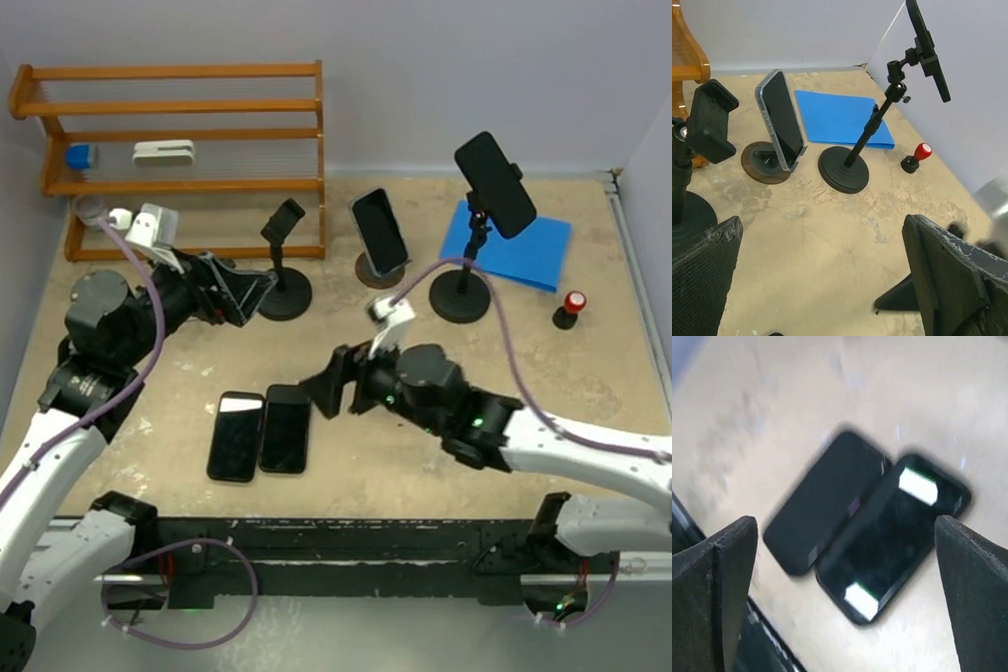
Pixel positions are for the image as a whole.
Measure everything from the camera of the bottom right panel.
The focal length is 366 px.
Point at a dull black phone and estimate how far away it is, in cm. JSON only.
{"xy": [824, 503], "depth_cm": 35.5}
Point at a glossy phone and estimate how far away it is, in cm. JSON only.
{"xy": [892, 534], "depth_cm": 31.3}
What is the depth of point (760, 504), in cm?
41.4
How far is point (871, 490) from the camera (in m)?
0.334
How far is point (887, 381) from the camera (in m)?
0.371
